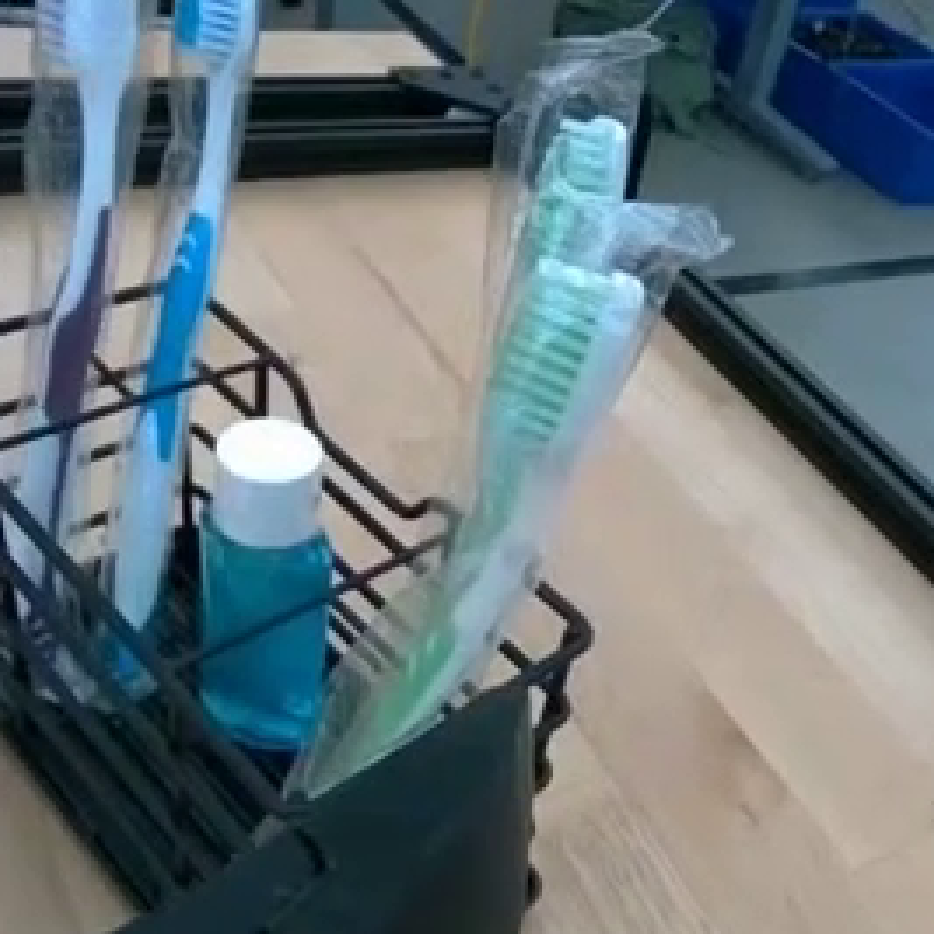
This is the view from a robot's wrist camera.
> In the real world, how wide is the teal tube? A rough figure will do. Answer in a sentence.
For the teal tube, the width is 29mm.
